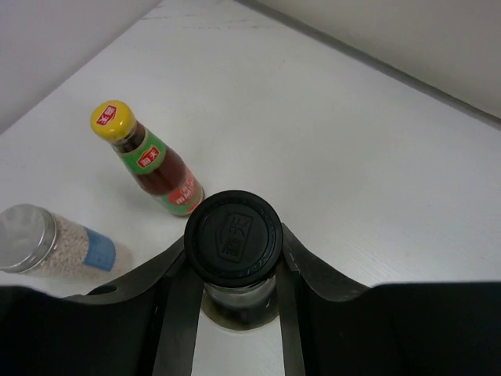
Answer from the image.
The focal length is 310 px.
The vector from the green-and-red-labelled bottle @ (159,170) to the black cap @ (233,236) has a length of 22.0 cm.
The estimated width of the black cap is 3.1 cm.
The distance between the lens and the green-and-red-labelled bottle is 29.6 cm.
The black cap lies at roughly 9.6 cm from the camera.
